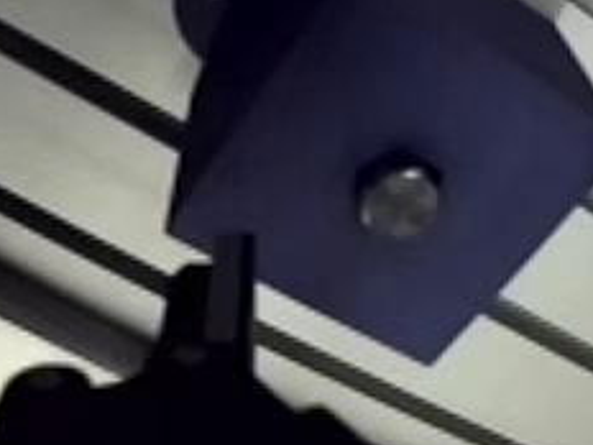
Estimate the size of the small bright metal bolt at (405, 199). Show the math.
True size: about 1.7 cm
Edges: (359, 199), (438, 199)
Size in pixels = 438 - 359 = 79 px
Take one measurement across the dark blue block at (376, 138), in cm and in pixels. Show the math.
True size: about 9.3 cm
Edges: (218, 32), (534, 244)
Size in pixels = sqrt((534 - 218)^2 + (244 - 32)^2) = 381 px
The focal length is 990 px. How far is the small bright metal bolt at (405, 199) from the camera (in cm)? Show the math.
Depth = focal length * true size / size in pixels = 990 * 1.7 / 79 = 21.3 cm
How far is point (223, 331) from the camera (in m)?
0.14
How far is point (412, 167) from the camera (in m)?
0.21
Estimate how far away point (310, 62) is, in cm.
19.8
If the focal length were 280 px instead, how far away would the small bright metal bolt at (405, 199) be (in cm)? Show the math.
Depth = focal length * true size / size in pixels = 280 * 1.7 / 79 = 6.0 cm
